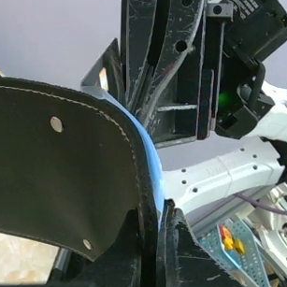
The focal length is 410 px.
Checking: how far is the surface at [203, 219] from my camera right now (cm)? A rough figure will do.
The depth is 91cm.

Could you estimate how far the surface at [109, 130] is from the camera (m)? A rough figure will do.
Roughly 0.14m.

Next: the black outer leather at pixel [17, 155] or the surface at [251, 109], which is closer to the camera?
The black outer leather at pixel [17, 155] is nearer.

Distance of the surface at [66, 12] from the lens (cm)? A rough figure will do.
It's 78cm away.

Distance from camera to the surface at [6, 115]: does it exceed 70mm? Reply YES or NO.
YES

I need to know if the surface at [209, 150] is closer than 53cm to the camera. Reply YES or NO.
NO

